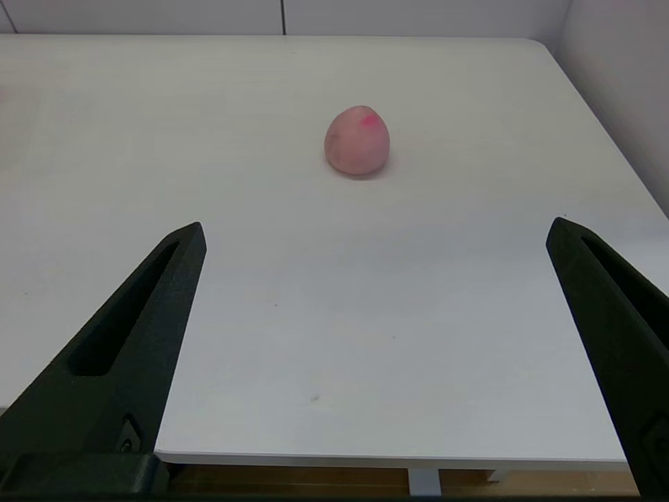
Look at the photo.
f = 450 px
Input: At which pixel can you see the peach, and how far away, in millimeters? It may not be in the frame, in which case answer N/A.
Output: (356,139), 389mm
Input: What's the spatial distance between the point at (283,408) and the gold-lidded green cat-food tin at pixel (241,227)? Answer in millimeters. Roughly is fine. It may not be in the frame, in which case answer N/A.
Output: N/A
